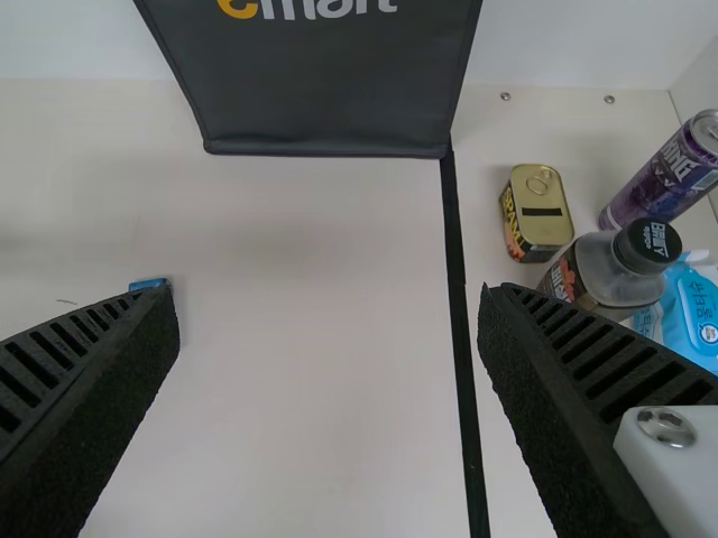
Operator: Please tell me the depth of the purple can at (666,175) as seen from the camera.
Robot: 40.9cm
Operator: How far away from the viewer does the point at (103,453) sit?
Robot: 7.8cm
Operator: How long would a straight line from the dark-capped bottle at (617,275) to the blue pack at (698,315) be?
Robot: 10.1cm
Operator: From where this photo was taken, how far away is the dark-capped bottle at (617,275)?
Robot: 34.1cm
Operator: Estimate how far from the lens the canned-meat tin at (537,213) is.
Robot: 46.5cm
